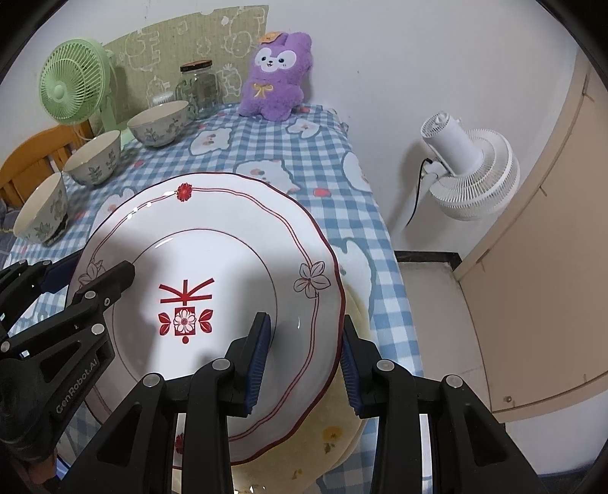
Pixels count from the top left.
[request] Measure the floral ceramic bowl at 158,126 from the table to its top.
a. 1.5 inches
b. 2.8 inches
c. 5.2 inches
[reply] b
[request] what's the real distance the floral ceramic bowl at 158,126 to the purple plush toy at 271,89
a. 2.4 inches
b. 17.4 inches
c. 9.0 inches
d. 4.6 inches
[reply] c
